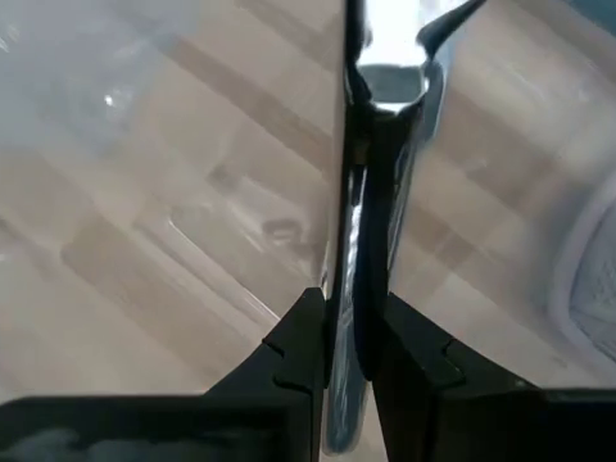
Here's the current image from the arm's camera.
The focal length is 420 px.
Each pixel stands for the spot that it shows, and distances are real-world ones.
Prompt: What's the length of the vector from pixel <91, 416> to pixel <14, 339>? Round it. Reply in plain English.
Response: Around 27 centimetres, point to point.

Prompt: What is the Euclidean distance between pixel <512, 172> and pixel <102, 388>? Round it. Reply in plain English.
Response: The distance is about 26 centimetres.

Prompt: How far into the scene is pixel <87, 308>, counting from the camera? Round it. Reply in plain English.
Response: 24 centimetres or so.

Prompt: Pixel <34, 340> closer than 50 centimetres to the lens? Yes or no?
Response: yes

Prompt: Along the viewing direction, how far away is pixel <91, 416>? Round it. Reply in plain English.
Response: Maybe 3 centimetres.

